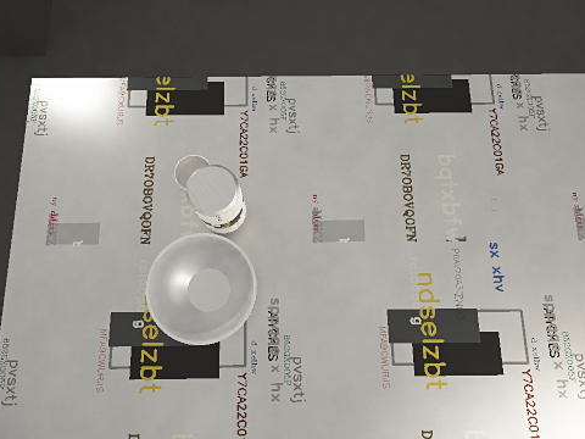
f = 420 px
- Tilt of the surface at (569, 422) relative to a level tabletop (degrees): 0°
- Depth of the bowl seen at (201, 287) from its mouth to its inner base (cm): 6 centimetres
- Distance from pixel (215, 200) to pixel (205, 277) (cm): 15 centimetres
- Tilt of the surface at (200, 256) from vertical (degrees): 46°
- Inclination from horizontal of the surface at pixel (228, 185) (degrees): 1°
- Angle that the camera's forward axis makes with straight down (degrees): 13°
